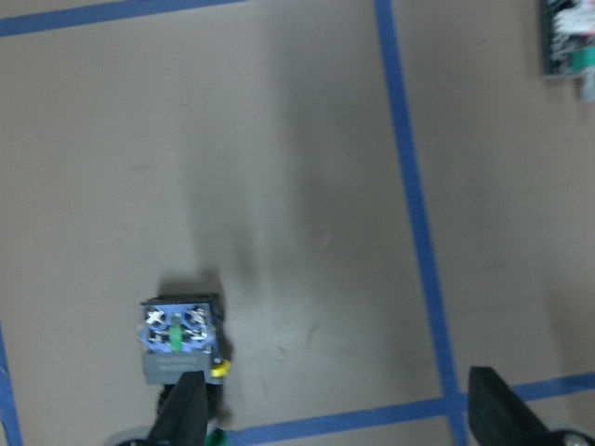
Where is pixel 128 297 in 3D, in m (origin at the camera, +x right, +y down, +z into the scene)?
(-0.094, 0.040, 0.236)

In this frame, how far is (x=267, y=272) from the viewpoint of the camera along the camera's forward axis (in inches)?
9.29

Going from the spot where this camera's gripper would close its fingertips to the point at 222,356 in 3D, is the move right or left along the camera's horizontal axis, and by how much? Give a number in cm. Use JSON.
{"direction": "left", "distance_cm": 5.4}

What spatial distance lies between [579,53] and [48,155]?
289 millimetres

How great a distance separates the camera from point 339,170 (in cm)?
23.6

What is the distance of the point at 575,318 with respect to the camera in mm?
239

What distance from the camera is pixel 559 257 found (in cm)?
23.9

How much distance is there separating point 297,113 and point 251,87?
2.8 centimetres

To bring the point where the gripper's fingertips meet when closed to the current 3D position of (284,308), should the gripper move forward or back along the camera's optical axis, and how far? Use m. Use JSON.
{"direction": "forward", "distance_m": 0.076}

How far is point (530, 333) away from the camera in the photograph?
0.785ft

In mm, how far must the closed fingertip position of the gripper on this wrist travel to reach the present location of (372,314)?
82

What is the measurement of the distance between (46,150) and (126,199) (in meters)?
0.051

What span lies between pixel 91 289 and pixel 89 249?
0.072ft

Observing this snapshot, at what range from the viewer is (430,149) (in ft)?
0.775

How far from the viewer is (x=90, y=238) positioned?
0.772 feet

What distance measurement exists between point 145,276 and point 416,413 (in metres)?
0.167

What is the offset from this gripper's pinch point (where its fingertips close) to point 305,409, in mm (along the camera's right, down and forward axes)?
(-10, 44, 78)

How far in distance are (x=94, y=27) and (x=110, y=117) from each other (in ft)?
0.163

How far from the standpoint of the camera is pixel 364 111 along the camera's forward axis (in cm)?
23.5

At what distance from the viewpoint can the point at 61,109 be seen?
234 millimetres

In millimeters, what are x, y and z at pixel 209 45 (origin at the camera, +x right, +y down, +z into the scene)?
(-49, -97, 234)

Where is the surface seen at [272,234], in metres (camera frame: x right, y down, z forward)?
(-0.015, 0.005, 0.236)
